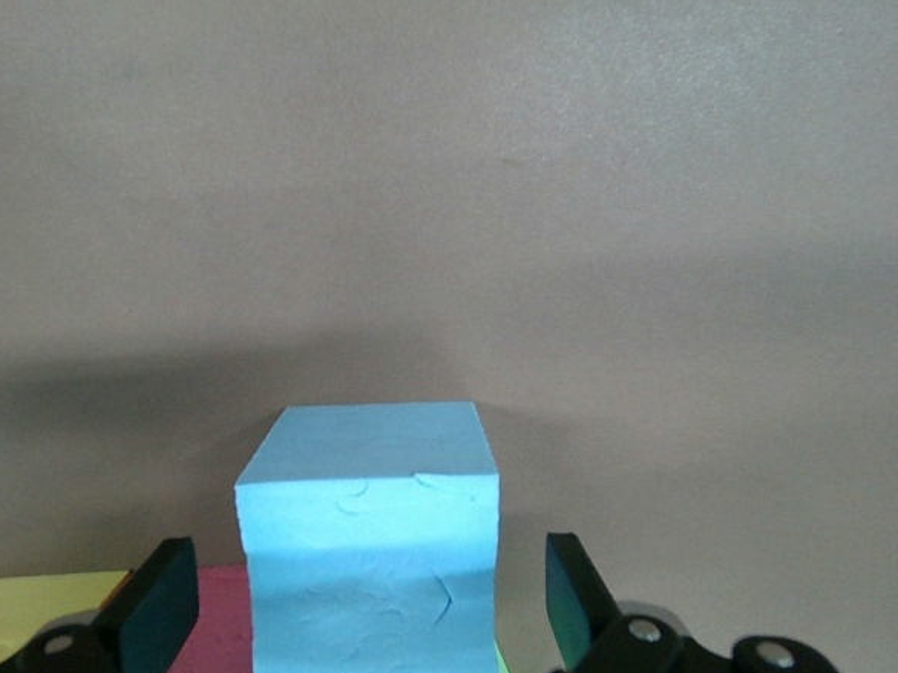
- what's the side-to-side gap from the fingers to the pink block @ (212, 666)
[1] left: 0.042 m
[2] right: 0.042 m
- 1
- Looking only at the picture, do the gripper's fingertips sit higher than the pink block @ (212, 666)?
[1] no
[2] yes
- 2
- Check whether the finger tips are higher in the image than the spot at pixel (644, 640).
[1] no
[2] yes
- 2
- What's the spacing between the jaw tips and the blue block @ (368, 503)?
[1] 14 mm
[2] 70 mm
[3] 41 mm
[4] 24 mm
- 3
